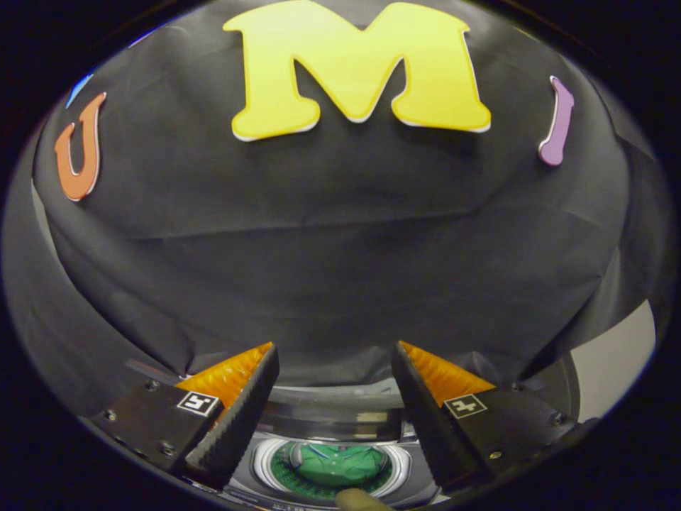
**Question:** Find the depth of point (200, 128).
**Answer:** In camera coordinates, point (200, 128) has a depth of 235 millimetres.

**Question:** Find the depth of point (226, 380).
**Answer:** In camera coordinates, point (226, 380) has a depth of 90 millimetres.

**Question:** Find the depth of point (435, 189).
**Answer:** In camera coordinates, point (435, 189) has a depth of 332 millimetres.

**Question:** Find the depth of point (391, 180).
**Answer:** In camera coordinates, point (391, 180) has a depth of 322 millimetres.

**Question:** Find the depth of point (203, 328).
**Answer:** In camera coordinates, point (203, 328) has a depth of 595 millimetres.

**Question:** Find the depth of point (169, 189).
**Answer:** In camera coordinates, point (169, 189) has a depth of 297 millimetres.

